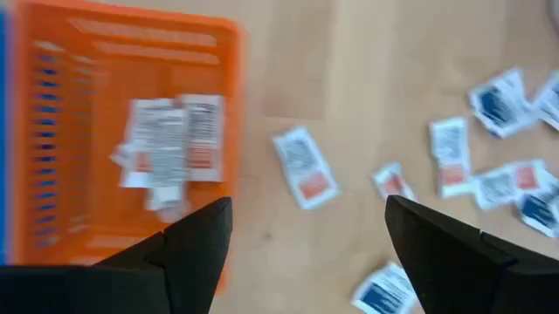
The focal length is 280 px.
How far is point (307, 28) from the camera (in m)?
0.211
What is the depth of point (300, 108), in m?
0.216
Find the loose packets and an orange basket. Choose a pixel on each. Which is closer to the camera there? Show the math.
Loose packets: pixel (304, 166), depth ≈ 21.8 cm
Orange basket: pixel (87, 71), depth ≈ 18.7 cm
Compare the depths: 18.7 < 21.8
Closer: orange basket
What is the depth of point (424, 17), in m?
0.221
